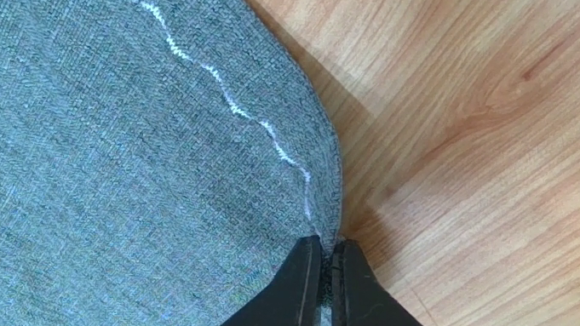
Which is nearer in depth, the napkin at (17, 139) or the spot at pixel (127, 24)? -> The spot at pixel (127, 24) is in front.
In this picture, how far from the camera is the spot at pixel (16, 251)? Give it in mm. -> Approximately 218 millimetres.
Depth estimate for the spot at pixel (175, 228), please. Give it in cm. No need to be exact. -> 19 centimetres.
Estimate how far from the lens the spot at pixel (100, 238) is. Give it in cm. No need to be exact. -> 20 centimetres or so.
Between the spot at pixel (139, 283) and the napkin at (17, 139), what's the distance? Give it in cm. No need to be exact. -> I get 7 centimetres.
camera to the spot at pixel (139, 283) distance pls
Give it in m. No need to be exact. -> Around 0.20 metres.
